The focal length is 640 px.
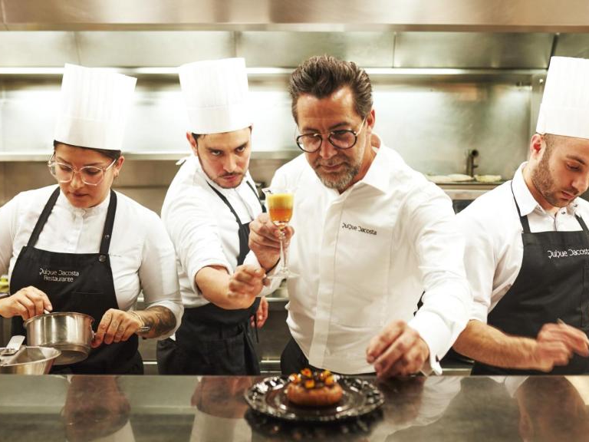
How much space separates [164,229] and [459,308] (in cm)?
121

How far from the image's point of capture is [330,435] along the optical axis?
53.9 inches

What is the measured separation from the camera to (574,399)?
5.16 ft

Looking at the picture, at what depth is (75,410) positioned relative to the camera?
1.54 m

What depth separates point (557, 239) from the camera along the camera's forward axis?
91.7 inches

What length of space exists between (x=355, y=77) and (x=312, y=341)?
93 centimetres

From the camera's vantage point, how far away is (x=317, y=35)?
4.26 metres

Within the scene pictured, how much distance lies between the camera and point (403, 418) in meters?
1.46

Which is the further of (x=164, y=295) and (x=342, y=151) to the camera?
(x=164, y=295)

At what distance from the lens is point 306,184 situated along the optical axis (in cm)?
241

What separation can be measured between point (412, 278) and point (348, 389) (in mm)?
728

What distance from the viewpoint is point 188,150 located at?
439cm

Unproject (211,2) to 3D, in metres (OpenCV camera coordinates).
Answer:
(-0.46, -1.20, 3.54)

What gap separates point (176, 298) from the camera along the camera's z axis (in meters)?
2.42

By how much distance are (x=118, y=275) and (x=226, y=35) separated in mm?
2387

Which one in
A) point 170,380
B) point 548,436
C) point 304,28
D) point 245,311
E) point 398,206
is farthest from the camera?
point 304,28

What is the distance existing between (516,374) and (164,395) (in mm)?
1286

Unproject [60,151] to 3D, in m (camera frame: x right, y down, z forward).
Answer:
(-0.85, -0.25, 2.33)

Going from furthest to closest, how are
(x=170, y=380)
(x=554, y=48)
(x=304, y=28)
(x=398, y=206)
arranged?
(x=554, y=48), (x=304, y=28), (x=398, y=206), (x=170, y=380)

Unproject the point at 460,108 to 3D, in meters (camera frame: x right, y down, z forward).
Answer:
(1.19, -0.80, 4.55)

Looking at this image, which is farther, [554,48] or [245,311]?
[554,48]

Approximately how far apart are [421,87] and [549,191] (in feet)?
7.74

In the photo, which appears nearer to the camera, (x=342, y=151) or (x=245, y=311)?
(x=342, y=151)
